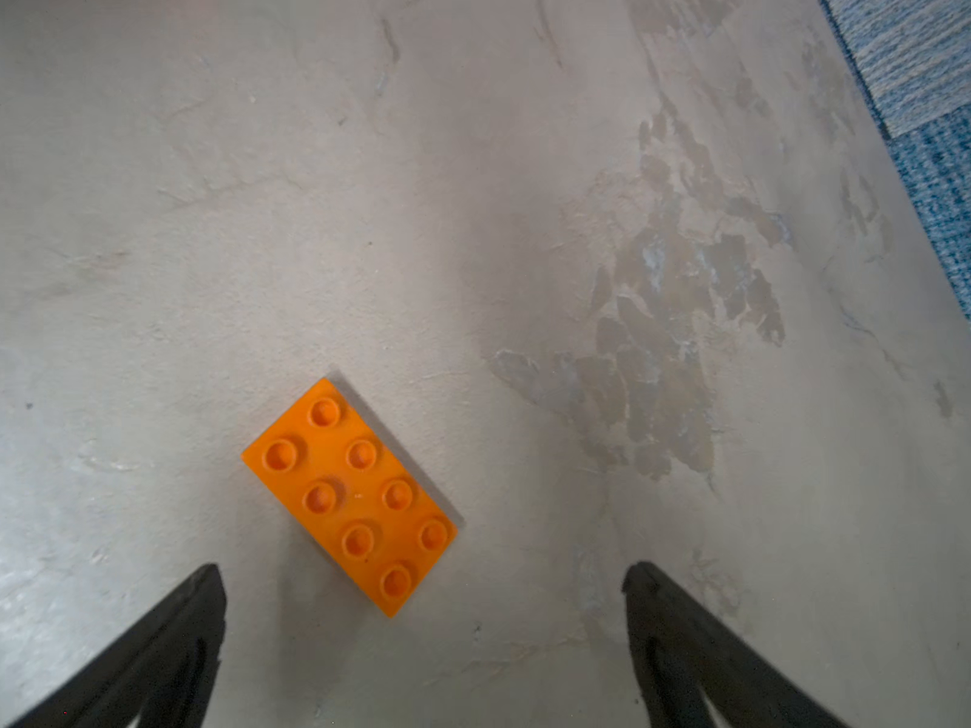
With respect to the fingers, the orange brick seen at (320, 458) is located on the left.
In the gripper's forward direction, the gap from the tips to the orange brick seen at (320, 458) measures 3.5 cm.
